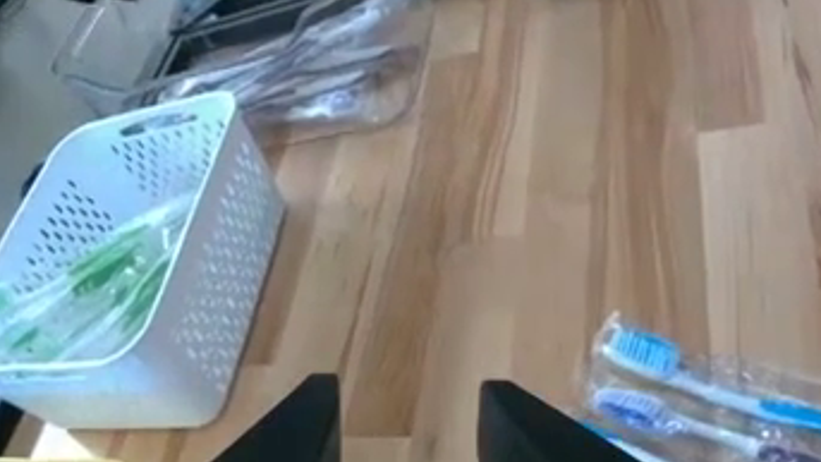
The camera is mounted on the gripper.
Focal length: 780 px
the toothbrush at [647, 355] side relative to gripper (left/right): right
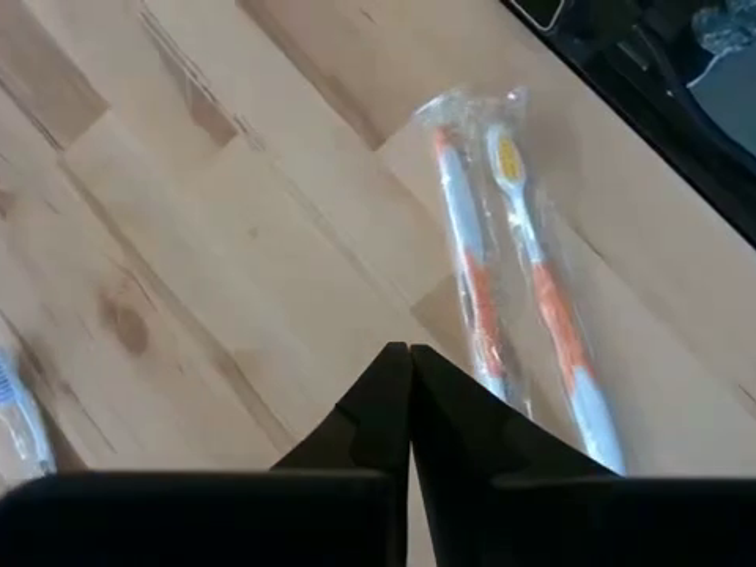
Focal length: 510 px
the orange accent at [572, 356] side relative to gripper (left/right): right
